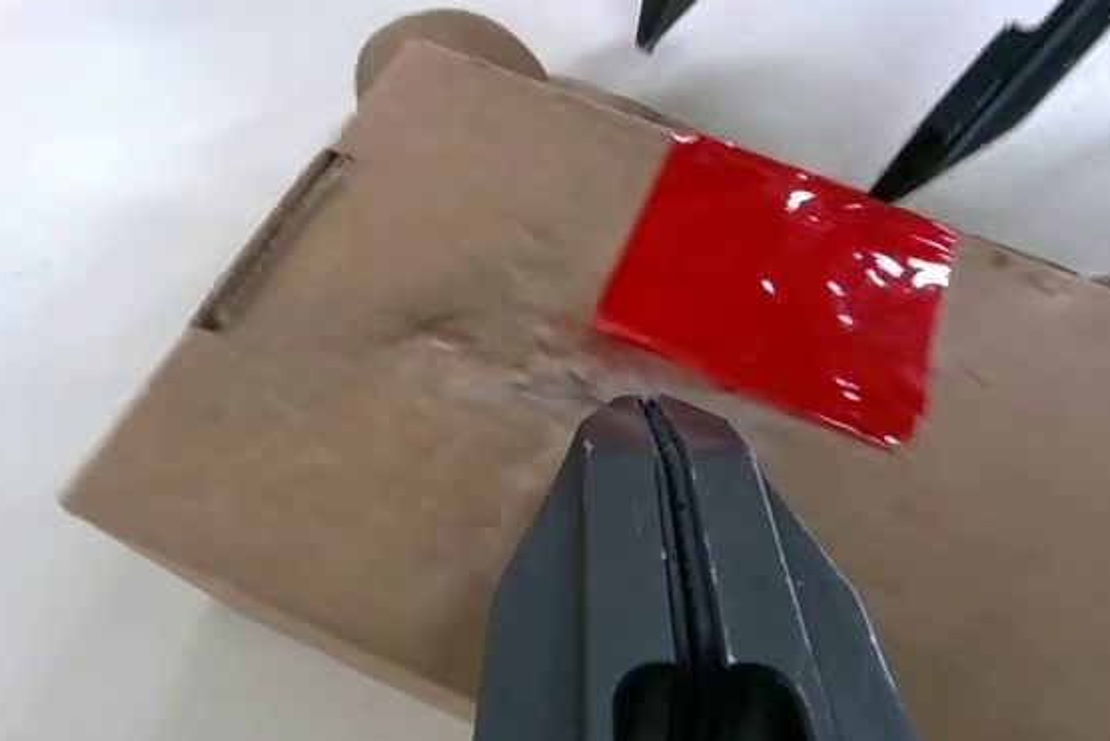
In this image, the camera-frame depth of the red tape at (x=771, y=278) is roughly 0.115 m.
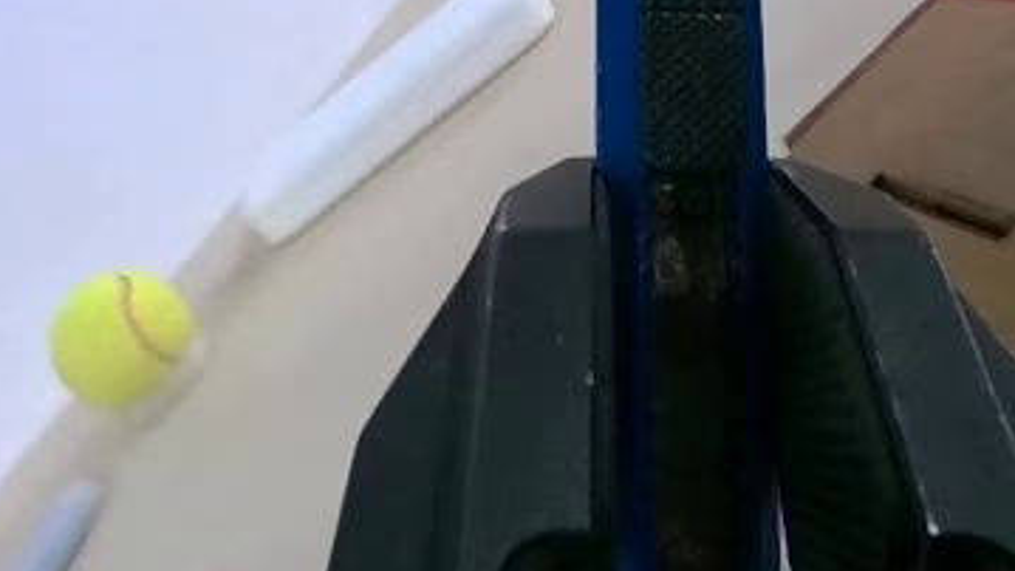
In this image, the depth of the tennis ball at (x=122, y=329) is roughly 0.503 m.
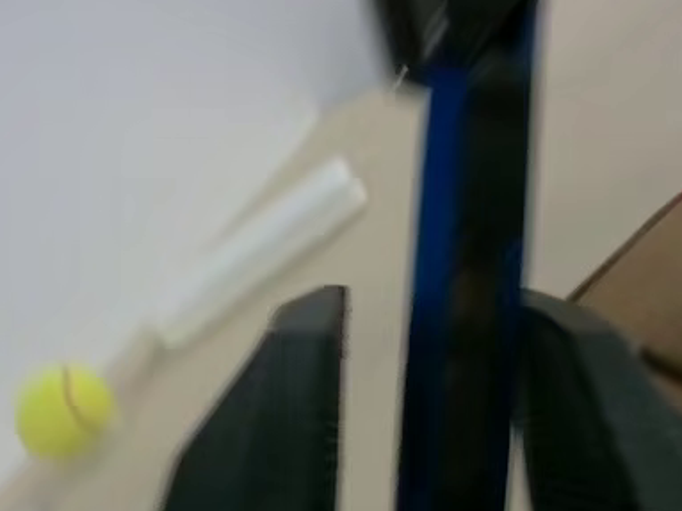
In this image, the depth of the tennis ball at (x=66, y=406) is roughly 0.474 m.
